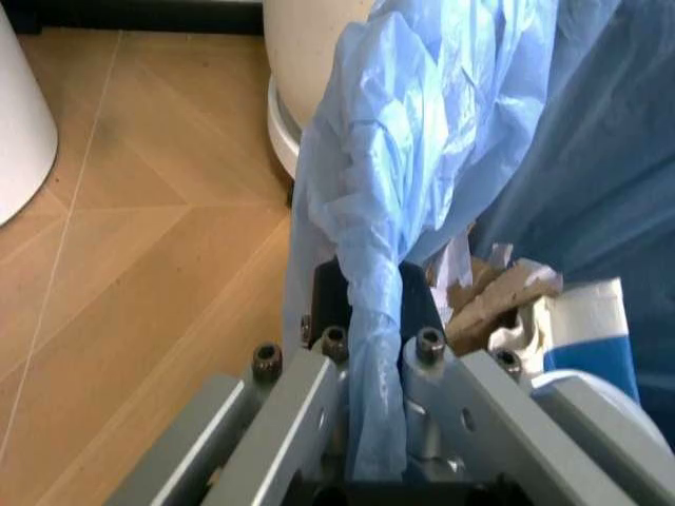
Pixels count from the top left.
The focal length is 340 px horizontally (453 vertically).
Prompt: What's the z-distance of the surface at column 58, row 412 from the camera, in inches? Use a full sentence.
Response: The distance from the camera to the surface at column 58, row 412 is 17.9 in.

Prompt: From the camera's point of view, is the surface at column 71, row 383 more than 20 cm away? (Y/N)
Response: Y

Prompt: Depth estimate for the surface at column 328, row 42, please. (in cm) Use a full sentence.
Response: The range from the camera to the surface at column 328, row 42 is 41.8 cm.

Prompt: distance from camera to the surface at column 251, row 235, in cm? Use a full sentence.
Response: The distance from the camera to the surface at column 251, row 235 is 61.6 cm.

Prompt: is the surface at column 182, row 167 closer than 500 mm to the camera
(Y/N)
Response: N

